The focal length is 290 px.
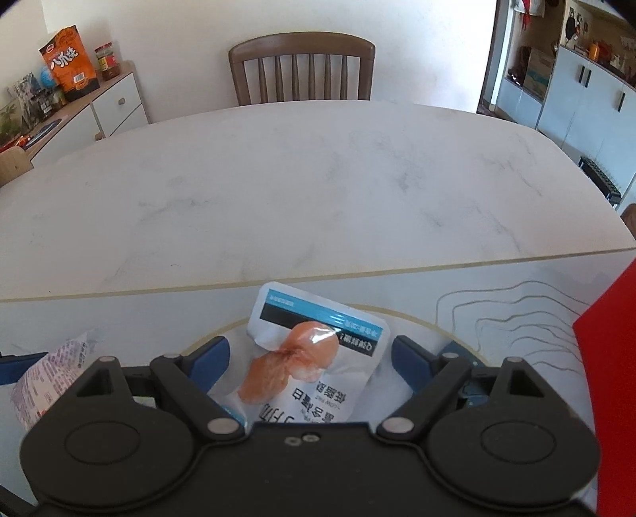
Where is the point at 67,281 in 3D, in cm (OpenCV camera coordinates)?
(-22.1, 0.8, 20.2)

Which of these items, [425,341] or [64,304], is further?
[64,304]

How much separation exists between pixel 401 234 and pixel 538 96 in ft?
8.66

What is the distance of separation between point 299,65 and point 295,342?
3.208 feet

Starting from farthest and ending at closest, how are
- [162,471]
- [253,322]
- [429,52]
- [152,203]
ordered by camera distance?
[429,52]
[152,203]
[253,322]
[162,471]

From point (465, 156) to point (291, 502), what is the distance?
349mm

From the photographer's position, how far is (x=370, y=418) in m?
0.14

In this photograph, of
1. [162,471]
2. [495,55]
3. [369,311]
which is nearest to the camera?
[162,471]

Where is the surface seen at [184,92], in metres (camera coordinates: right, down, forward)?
(-0.460, -0.650, 0.861)

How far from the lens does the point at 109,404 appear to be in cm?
5.4

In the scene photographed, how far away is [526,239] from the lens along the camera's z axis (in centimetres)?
21.2

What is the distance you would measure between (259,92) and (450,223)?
915 millimetres

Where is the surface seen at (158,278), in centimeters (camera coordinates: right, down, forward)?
(-11.3, 0.4, 20.0)

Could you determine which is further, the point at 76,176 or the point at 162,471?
the point at 76,176

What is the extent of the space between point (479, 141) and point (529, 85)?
8.248ft

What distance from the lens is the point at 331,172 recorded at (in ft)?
0.87

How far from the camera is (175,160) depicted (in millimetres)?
298

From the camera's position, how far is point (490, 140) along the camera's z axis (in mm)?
316

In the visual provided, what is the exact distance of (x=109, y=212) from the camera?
25.2 centimetres

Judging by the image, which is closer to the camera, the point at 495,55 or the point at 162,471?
the point at 162,471

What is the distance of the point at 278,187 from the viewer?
0.25 meters

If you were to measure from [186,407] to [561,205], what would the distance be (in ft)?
1.24

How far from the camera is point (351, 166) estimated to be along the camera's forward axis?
271 millimetres
